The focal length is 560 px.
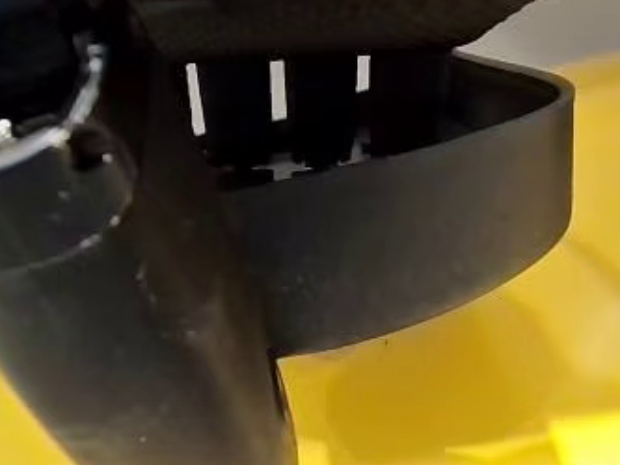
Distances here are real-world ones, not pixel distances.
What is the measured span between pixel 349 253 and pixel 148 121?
35 mm

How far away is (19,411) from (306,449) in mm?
113

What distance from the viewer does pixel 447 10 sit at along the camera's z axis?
7.5 centimetres

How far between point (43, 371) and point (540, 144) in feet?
0.255

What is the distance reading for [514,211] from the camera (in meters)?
0.090

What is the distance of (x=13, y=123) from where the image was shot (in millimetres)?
59

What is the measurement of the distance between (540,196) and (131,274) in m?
0.069

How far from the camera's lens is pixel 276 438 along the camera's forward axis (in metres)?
0.074

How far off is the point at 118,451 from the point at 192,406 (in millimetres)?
10

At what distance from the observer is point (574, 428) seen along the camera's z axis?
0.436 feet

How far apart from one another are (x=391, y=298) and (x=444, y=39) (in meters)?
0.041

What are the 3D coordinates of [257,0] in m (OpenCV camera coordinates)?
(-0.006, -0.025, 0.063)

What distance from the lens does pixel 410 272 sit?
0.084 m

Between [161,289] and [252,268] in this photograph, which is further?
[252,268]

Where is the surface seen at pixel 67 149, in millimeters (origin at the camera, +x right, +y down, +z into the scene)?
(-20, -7, 46)

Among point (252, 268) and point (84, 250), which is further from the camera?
point (252, 268)

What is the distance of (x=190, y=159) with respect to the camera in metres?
0.065

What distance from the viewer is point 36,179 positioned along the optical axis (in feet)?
0.149

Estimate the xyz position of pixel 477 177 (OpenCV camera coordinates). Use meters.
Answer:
(0.024, -0.008, 0.085)

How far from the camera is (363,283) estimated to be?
0.270 ft
